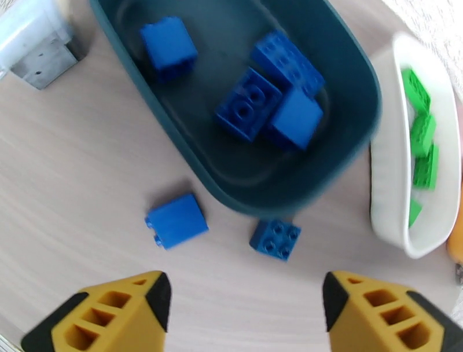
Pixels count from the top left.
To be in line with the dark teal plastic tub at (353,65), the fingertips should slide ninety-six millimetres to the right.
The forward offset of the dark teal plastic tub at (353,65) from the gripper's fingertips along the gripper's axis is one hundred thirty-seven millimetres.
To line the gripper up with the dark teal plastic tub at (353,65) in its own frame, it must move eighty-four millimetres up.
